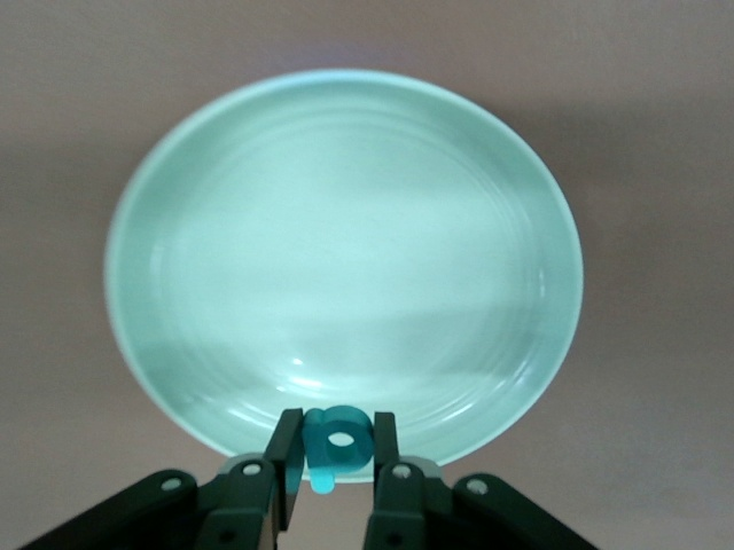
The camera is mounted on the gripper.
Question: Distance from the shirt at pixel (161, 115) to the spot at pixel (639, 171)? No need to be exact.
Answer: No shirt in this image

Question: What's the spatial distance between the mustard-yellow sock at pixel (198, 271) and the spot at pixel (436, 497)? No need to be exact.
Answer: Not in view

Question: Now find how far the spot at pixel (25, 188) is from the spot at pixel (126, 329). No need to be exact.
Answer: 7 centimeters

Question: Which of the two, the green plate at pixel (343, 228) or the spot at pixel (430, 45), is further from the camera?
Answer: The green plate at pixel (343, 228)

